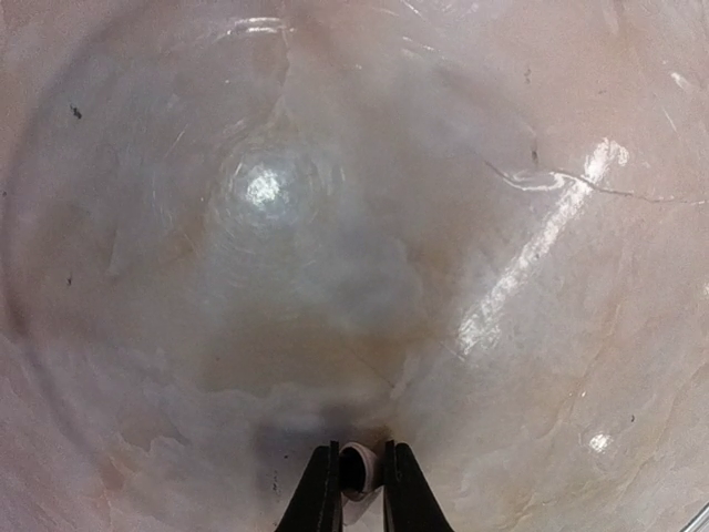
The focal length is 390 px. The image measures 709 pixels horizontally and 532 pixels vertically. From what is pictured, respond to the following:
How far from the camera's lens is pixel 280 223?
85 millimetres

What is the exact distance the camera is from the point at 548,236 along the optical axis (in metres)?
0.085

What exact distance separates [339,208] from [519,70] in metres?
0.053

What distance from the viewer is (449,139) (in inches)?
3.18

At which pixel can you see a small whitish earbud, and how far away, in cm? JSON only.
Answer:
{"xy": [357, 466], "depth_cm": 9.4}

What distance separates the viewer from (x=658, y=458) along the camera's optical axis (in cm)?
10.2

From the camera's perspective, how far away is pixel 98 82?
0.077 metres

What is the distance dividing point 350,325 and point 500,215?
0.140 ft

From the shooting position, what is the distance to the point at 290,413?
0.095 meters

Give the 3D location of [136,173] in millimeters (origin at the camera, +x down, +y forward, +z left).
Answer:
(-22, 82, 52)

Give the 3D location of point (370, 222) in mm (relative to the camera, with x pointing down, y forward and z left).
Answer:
(-10, 85, -3)

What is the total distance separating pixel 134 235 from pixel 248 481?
7.6 centimetres

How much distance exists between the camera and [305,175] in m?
0.083

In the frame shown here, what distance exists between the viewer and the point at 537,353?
92 millimetres
